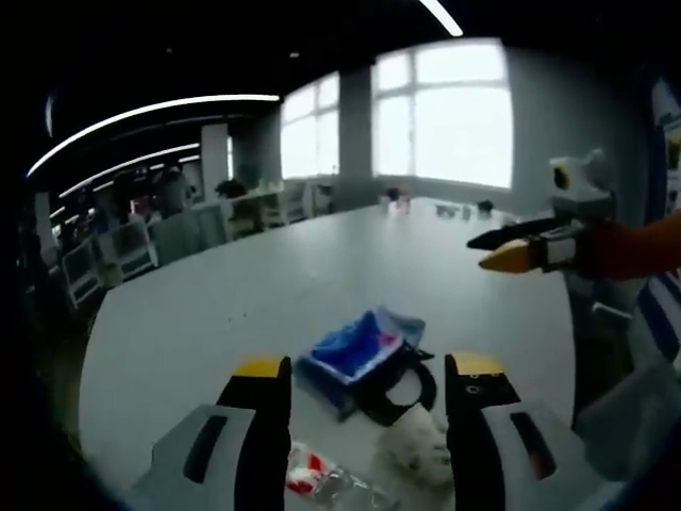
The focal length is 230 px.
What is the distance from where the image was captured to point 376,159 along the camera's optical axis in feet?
8.939

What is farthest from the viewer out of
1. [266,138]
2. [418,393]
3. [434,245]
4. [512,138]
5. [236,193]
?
[266,138]

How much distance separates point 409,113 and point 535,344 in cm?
270.6

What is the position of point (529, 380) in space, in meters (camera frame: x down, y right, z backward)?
(0.184, 0.260, -0.244)

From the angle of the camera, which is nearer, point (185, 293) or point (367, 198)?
point (185, 293)

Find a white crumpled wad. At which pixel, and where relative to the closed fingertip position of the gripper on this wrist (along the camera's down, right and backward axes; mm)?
(421, 446), offset (112, 55, -21)

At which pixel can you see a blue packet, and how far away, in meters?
[352,346], 0.292 meters

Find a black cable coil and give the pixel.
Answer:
(401, 390)

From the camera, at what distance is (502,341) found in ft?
1.101

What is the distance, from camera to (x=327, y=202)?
2949mm

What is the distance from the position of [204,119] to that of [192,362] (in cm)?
534.9

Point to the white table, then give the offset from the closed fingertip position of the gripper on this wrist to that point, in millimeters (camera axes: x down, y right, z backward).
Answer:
(202,308), offset (58, -377, -307)

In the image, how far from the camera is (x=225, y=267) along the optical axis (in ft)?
2.097

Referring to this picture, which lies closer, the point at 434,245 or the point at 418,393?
the point at 418,393

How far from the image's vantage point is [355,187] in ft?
10.093

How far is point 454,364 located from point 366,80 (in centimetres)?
337.4

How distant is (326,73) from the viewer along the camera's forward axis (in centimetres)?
267.6

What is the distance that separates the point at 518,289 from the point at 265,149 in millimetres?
5275

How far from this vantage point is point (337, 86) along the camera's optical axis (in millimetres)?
2644

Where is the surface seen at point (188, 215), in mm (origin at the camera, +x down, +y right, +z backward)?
(-259, -961, -960)

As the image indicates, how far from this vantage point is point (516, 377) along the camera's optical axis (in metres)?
0.257
